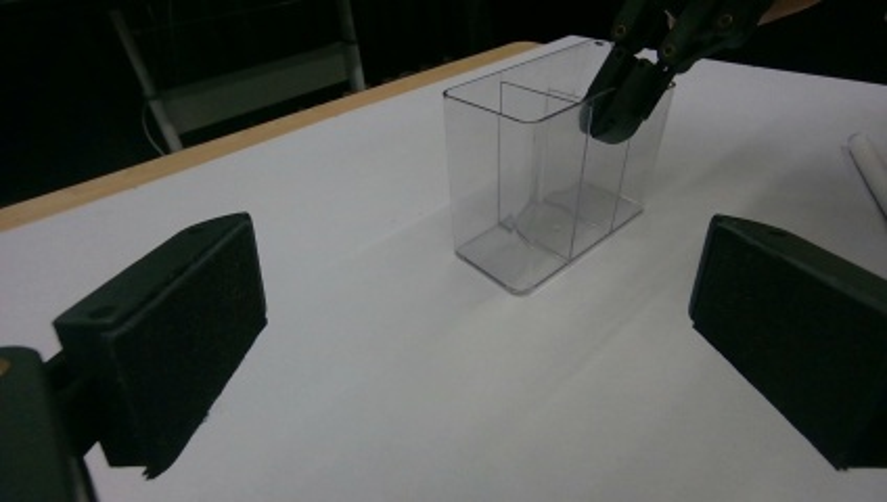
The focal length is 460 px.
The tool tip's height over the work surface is 0.113 m.
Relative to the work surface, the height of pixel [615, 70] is 0.109 m.
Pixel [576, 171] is 0.067 m above the work surface.
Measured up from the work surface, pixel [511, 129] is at 0.097 m.
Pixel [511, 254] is 0.024 m above the work surface.
